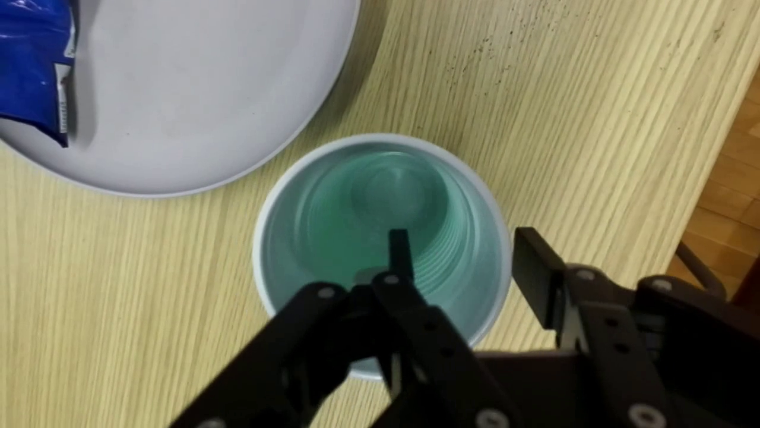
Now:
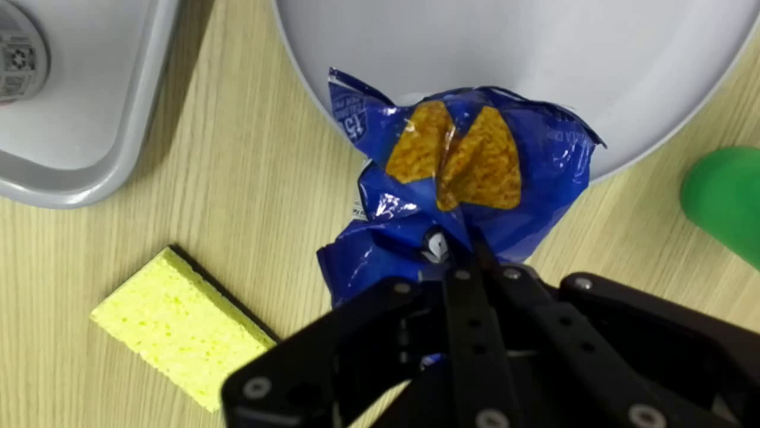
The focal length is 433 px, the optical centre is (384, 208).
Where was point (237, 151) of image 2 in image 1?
out of view
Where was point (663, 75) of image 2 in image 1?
[294, 75]
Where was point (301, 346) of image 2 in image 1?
on the gripper
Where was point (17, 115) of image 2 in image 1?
out of view
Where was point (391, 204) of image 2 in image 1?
out of view
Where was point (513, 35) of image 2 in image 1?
[141, 32]
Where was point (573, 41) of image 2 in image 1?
[199, 39]
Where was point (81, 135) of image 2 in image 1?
out of view
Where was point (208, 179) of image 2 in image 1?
out of view
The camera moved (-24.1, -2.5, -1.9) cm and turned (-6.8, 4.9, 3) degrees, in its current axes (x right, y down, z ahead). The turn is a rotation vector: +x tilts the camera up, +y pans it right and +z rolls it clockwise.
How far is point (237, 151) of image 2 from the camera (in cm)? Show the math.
Same point in image 1: out of view, so can't triangulate
Estimated depth: about 26.5 cm
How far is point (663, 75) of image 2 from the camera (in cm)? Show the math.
Same point in image 1: (294, 75)
Lens distortion: small
Without the rotation = (294, 75) rotated by (6.8, -4.9, -3) degrees = (241, 19)
Disparity in x = 241 - 663 = -422 px
Pixels from centre = 241 - 384 = -143 px
Depth = (focal length * move right - pixels from centre * move ahead) / disparity = (433 * (-24.1) - (-143) * (-1.9)) / (-422) = (-10435.3 - 271.7) / (-422) = -10707 / (-422) = 25.4 cm
